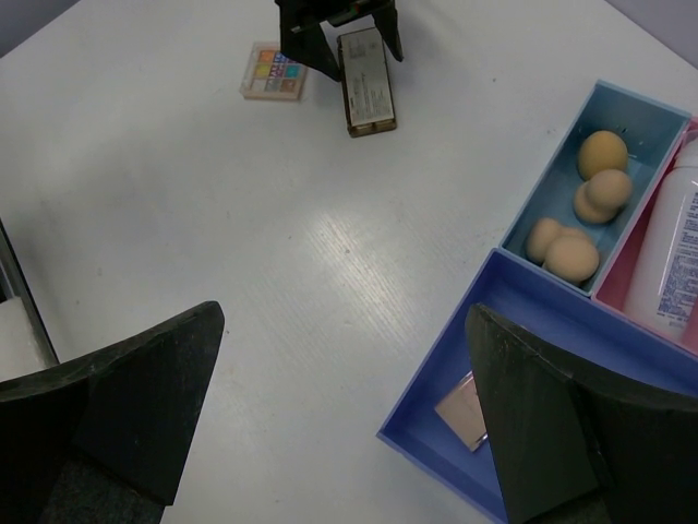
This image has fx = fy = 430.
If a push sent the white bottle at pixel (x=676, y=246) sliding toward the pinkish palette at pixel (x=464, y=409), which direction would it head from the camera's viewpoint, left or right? left
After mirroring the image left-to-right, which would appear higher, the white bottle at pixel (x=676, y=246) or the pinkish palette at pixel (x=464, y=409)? the white bottle
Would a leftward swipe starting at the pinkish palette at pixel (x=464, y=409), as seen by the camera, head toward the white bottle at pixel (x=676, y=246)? no
